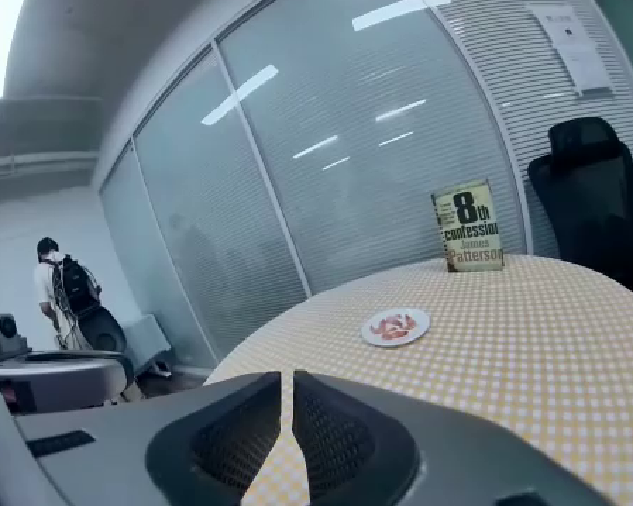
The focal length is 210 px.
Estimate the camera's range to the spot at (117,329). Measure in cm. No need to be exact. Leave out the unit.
113
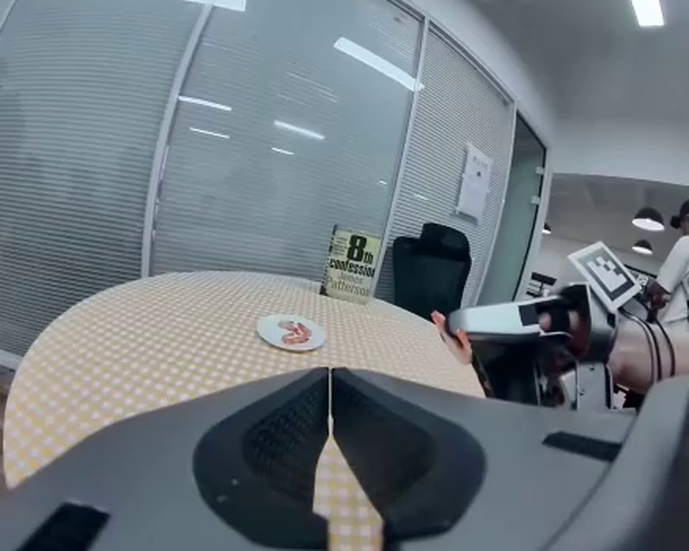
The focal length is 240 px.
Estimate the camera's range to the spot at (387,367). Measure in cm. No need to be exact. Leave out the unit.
48
